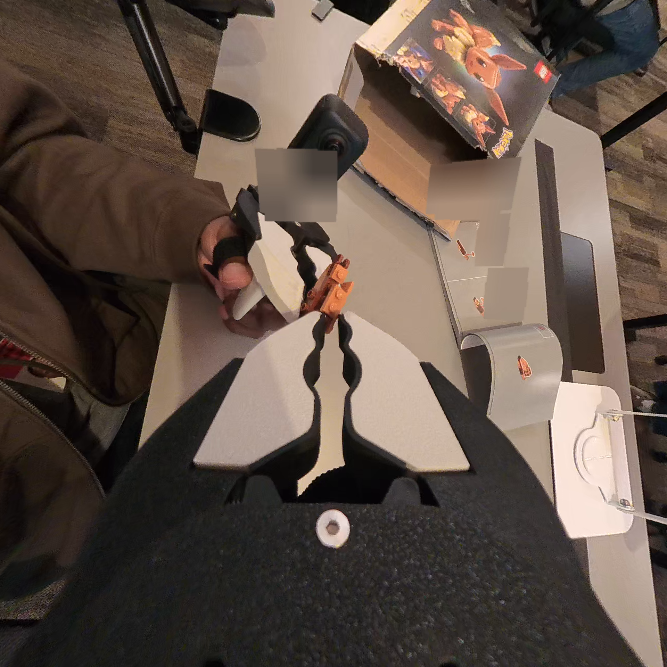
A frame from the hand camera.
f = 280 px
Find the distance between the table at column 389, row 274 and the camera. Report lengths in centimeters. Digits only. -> 39.6
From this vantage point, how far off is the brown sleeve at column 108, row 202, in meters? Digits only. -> 0.273
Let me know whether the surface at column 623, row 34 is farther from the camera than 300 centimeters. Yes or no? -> No
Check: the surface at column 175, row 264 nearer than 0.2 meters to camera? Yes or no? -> No
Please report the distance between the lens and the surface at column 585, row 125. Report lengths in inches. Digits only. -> 82.3
